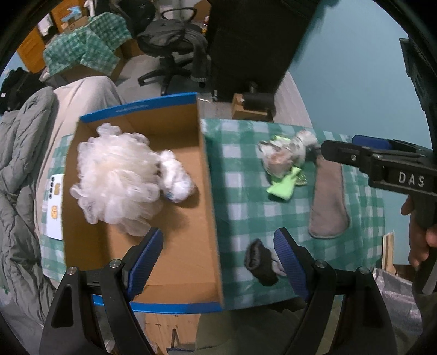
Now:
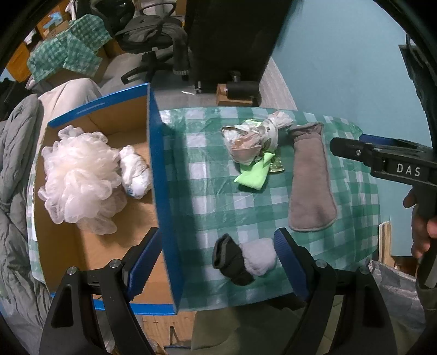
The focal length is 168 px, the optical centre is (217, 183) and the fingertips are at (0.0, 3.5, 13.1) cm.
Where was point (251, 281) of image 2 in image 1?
[275, 282]
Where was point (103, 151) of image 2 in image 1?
[146, 154]
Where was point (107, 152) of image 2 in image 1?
[150, 154]
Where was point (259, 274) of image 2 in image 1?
[284, 275]
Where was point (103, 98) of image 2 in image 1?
[146, 101]
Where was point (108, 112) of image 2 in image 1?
[150, 114]
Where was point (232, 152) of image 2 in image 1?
[268, 165]
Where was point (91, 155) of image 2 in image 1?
[136, 156]
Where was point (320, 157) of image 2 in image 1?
[338, 173]
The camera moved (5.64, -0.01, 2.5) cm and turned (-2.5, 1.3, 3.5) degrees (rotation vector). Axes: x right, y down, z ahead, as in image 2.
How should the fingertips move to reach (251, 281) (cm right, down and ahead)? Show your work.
Match in image 1: (275, 282)
Lens distortion: too large to triangulate
Depth by eye ≈ 24.1 cm
Right of the camera ≈ 5.6 cm
Down from the camera ≈ 16.3 cm
From the fingertips = (right, down, depth) - fingertips = (5.6, 16.3, 24.1) - (0.0, 3.5, 13.1) = (5.6, 12.8, 11.0) cm
Between the fingers? no
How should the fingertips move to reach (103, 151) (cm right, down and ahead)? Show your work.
Match in image 1: (146, 154)
Lens distortion: too large to triangulate
Depth by eye ≈ 20.5 cm
Right of the camera ≈ -17.1 cm
Down from the camera ≈ -4.8 cm
From the fingertips = (right, down, depth) - fingertips = (-17.1, -4.8, 20.5) - (0.0, 3.5, 13.1) = (-17.1, -8.3, 7.4) cm
Between the fingers? no
